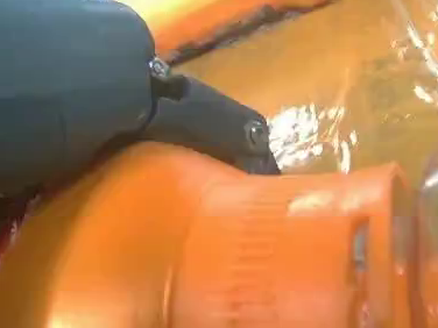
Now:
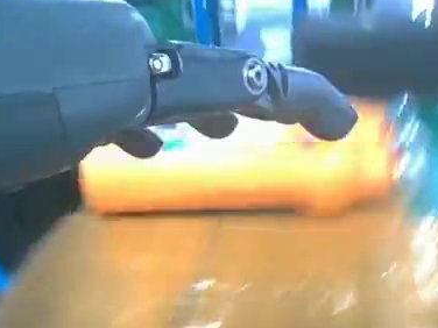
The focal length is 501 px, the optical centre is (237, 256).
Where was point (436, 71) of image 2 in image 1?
out of view
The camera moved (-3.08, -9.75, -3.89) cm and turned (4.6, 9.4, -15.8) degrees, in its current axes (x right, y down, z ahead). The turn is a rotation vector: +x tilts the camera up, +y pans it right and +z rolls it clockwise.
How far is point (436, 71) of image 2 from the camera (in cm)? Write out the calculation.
Match in image 1: out of view, so can't triangulate
Depth by eye ≈ 72.2 cm
